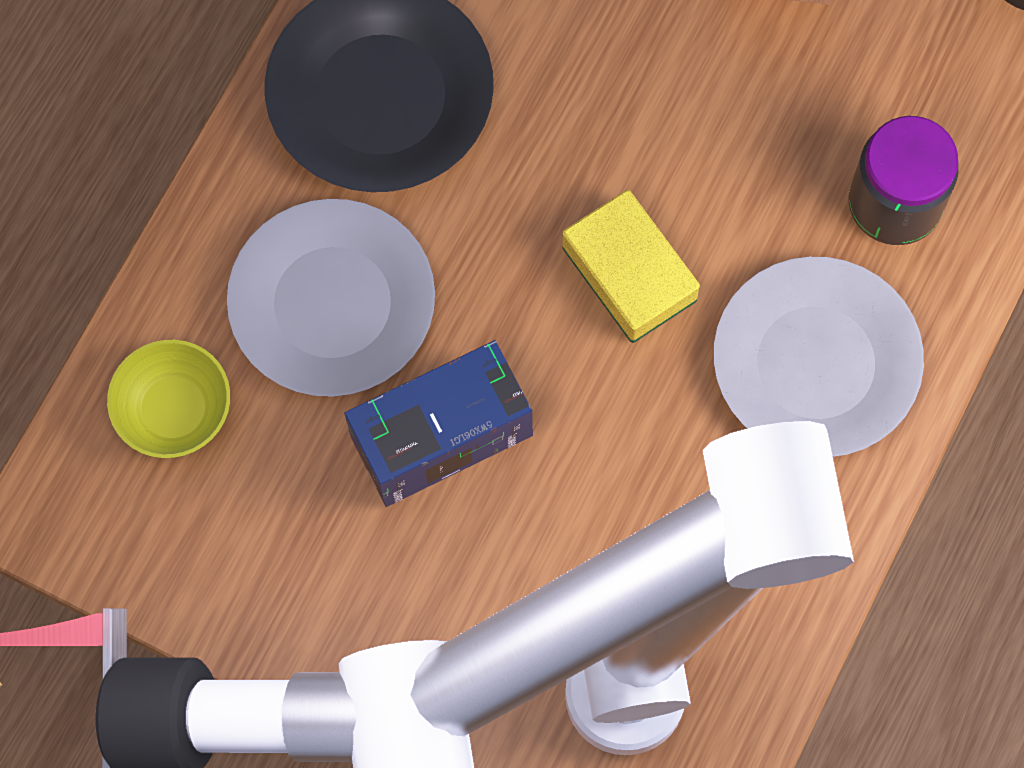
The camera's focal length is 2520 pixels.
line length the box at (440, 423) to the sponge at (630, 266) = 0.21 m
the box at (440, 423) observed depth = 1.97 m
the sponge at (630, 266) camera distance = 2.04 m
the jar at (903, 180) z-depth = 1.99 m
